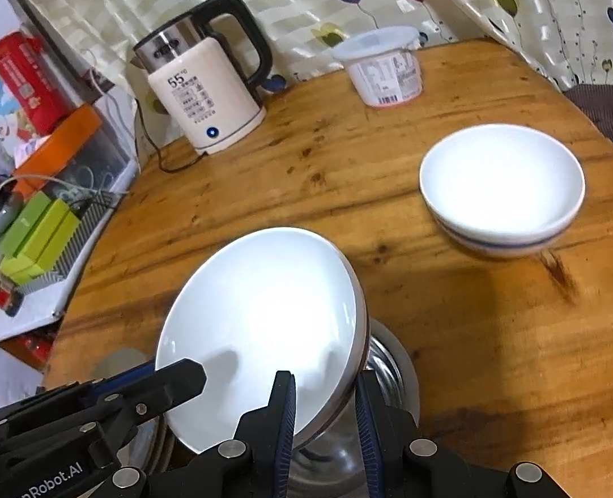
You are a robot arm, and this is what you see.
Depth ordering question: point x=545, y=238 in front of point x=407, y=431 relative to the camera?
No

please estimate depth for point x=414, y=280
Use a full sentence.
The camera is separated from point x=414, y=280 by 9.6 inches.

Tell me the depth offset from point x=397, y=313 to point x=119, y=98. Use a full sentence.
Point x=119, y=98 is farther from the camera than point x=397, y=313 by 19.3 inches.

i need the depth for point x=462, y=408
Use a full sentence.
The picture puts point x=462, y=408 at a depth of 6.7 inches.

